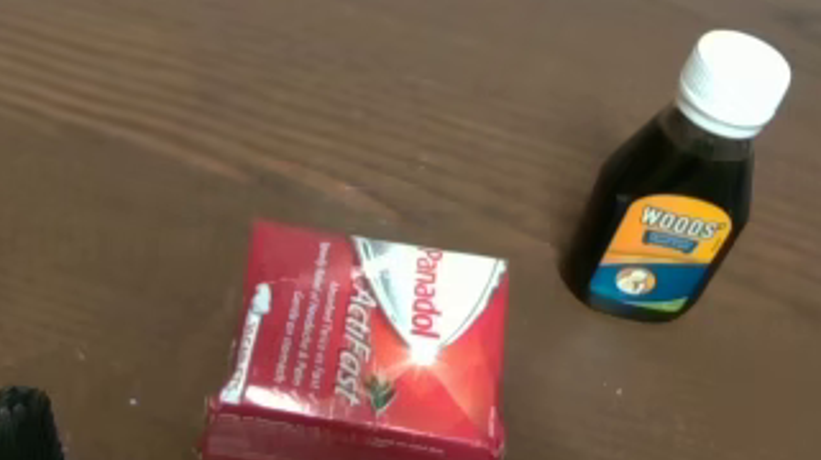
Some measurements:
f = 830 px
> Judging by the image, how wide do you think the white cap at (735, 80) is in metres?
0.029 m.
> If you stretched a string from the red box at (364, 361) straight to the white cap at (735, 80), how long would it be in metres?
0.138 m.
